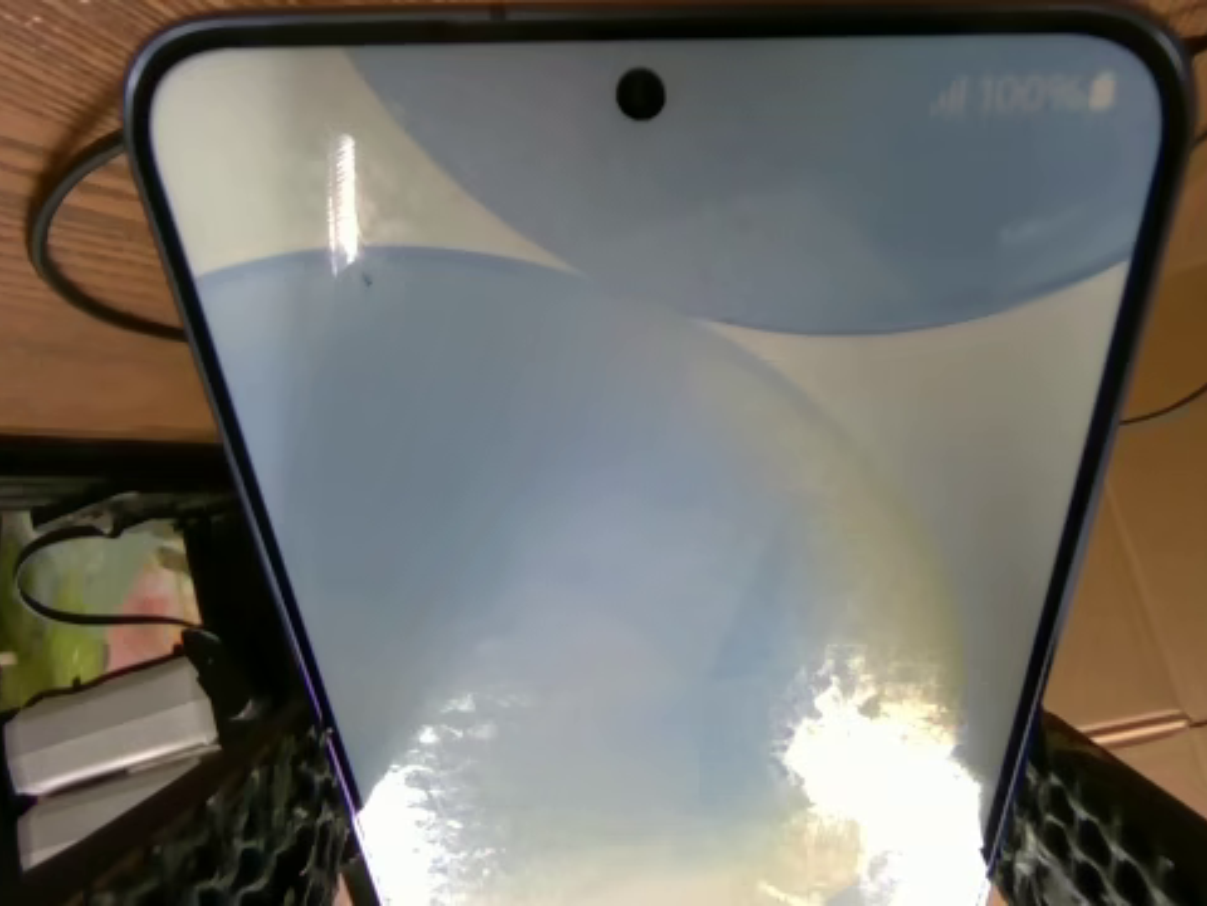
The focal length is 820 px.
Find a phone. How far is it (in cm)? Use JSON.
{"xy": [662, 288], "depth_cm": 6.5}
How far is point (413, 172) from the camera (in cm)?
6.1
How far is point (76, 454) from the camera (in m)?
0.387
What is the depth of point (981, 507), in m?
0.074
